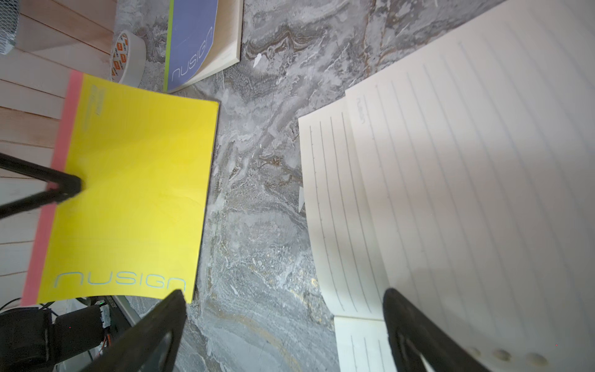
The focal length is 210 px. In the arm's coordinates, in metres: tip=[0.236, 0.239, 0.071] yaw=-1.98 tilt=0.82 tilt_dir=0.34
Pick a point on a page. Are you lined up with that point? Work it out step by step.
Page: pixel (345, 252)
Going straight down, the gripper lands at: (338, 270)
Offset right in the image ≈ 0.005 m
Offset up in the image ≈ 0.011 m
Image right, in the arm's axes = (cos(yaw), sin(yaw)) = (cos(-1.98), sin(-1.98)) = (-0.398, -0.917)
Image up, in the arm's axes = (-sin(yaw), cos(yaw)) = (0.917, -0.398)
Move = offset right * image right + offset up * image up = 0.005 * (-0.398, -0.917) + 0.011 * (0.917, -0.398) = (0.008, -0.009) m
Goal = tip + move = (0.236, 0.239) + (0.008, -0.009) = (0.244, 0.230) m
Length of the move = sqrt(0.008^2 + (-0.009)^2) = 0.012 m
Lined up (within 0.02 m)? 0.012 < 0.02, so yes
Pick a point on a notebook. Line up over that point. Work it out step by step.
Notebook: pixel (118, 238)
Going straight down, the gripper lands at: (338, 270)
Offset right in the image ≈ -0.206 m
Offset up in the image ≈ 0.009 m
Image right, in the arm's axes = (cos(yaw), sin(yaw)) = (cos(-1.98), sin(-1.98)) = (-0.398, -0.917)
Image up, in the arm's axes = (-sin(yaw), cos(yaw)) = (0.917, -0.398)
Move = offset right * image right + offset up * image up = -0.206 * (-0.398, -0.917) + 0.009 * (0.917, -0.398) = (0.090, 0.185) m
Goal = tip + move = (0.236, 0.239) + (0.090, 0.185) = (0.326, 0.424) m
Length of the move = sqrt(0.090^2 + 0.185^2) = 0.206 m
Lined up to begin with (within 0.02 m)? 0.206 >= 0.02, so no
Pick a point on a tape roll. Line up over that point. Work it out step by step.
Tape roll: pixel (129, 50)
Going straight down, the gripper lands at: (338, 270)
Offset right in the image ≈ -0.344 m
Offset up in the image ≈ 0.277 m
Image right, in the arm's axes = (cos(yaw), sin(yaw)) = (cos(-1.98), sin(-1.98)) = (-0.398, -0.917)
Image up, in the arm's axes = (-sin(yaw), cos(yaw)) = (0.917, -0.398)
Move = offset right * image right + offset up * image up = -0.344 * (-0.398, -0.917) + 0.277 * (0.917, -0.398) = (0.391, 0.205) m
Goal = tip + move = (0.236, 0.239) + (0.391, 0.205) = (0.627, 0.444) m
Length of the move = sqrt(0.391^2 + 0.205^2) = 0.441 m
Lined up to begin with (within 0.02 m)? 0.441 >= 0.02, so no
